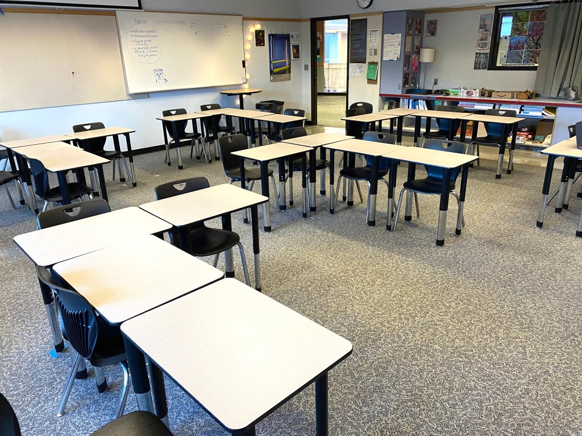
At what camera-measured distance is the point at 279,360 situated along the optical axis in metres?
1.32

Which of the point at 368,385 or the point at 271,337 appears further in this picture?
the point at 368,385

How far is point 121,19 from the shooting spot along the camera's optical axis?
6.89 m

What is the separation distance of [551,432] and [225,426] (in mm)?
1685

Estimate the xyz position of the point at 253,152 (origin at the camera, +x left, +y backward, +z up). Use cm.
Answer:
(37, -416, 64)

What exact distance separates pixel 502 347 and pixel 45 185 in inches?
151

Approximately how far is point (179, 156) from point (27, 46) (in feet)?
8.54

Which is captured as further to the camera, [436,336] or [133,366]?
[436,336]

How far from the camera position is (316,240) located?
4.03 meters

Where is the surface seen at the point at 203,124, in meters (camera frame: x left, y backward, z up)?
(1.56, -7.54, 1.67)

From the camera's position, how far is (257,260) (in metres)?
3.10

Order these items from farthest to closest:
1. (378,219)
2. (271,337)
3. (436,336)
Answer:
(378,219) > (436,336) > (271,337)

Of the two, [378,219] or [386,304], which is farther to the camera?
[378,219]

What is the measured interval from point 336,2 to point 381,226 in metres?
6.52

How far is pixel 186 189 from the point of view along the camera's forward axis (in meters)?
3.07

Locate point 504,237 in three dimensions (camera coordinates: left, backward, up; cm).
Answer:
(-200, -397, -18)

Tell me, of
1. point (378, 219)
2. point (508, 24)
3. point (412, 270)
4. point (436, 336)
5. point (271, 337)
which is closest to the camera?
point (271, 337)

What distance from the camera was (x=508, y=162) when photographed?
5961mm

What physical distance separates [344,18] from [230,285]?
8.50 m

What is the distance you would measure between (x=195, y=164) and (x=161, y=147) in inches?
57.3

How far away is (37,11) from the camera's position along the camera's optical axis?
6043 millimetres

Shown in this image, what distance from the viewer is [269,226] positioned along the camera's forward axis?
13.9 feet

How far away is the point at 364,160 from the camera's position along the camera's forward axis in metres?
6.43
